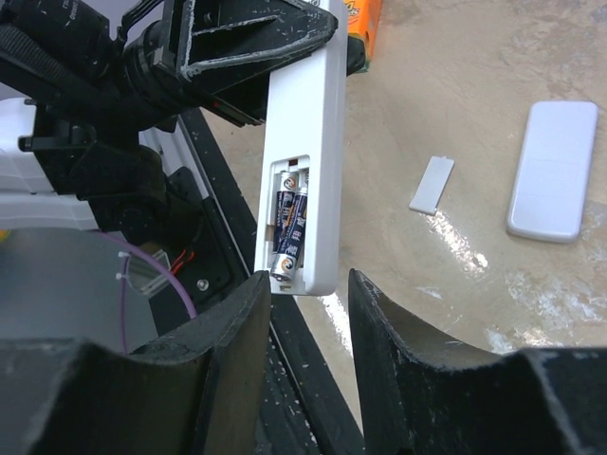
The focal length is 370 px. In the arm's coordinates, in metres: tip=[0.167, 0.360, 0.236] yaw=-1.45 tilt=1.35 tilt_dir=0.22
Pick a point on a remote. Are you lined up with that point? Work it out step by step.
Remote: at (313, 114)
Going straight down, the gripper lands at: (315, 283)
Gap right in the image ≈ 0.008 m
Gap up in the image ≈ 0.073 m
Image right, in the arm's axes = (cos(yaw), sin(yaw)) = (cos(-1.45), sin(-1.45)) = (0.121, -0.993)
Image up, in the arm's axes = (-sin(yaw), cos(yaw)) = (0.993, 0.121)
Move = gap right × image right + gap up × image up = 0.008 × (0.121, -0.993) + 0.073 × (0.993, 0.121) = (0.073, 0.001) m
New position = tip + move = (0.167, 0.360) + (0.073, 0.001) = (0.240, 0.361) m
Distance to move = √(0.073² + 0.001²) = 0.073 m
Lined up (within 0.02 m)? 0.073 ≥ 0.02, so no
